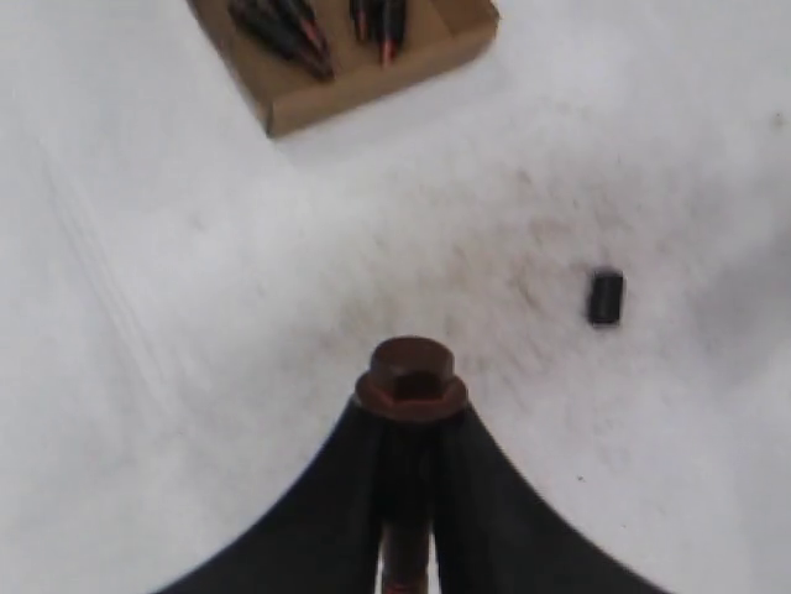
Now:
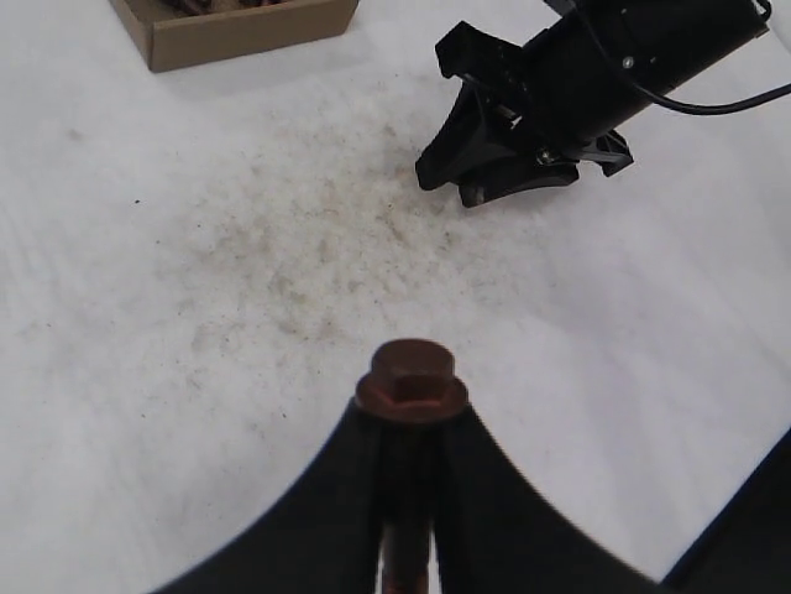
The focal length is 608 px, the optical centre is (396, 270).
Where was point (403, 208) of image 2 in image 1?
[539, 269]
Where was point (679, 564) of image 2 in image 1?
out of view
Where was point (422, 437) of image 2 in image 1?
on the gripper
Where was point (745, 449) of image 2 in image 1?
out of view
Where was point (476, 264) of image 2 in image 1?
[618, 329]
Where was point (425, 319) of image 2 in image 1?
[561, 400]
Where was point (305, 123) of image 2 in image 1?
[430, 177]
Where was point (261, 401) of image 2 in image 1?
hidden
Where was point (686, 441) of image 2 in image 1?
out of view
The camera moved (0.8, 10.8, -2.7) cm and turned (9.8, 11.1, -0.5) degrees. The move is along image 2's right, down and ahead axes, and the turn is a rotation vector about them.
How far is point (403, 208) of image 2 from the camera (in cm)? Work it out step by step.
Match in image 1: (539, 269)
Lens distortion: small
With the camera's turn undone = (539, 269) rotated by (-9.8, -11.1, 0.5) degrees = (419, 374)
Parallax in y = 374 - 208 = 166 px
Pixels from centre = 374 - 270 = 104 px
Depth = (focal length × move down - pixels from centre × move ahead) / parallax = (608 × 10.8 - 104 × (-2.7)) / 166 = (6566.4 - (-280.8)) / 166 = 6847.2 / 166 = 41.2 cm
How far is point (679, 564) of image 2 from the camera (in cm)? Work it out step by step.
Match in image 1: out of view, so can't triangulate
Depth ≈ 36.9 cm
